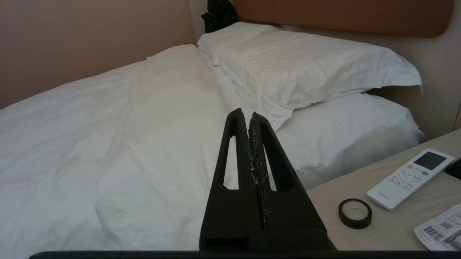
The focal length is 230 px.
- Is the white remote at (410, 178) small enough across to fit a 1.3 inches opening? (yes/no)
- no
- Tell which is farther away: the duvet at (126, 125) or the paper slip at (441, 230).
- the duvet
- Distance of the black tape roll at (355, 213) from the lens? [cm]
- 42.6 centimeters
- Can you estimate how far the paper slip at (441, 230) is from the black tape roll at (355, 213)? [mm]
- 118 millimeters
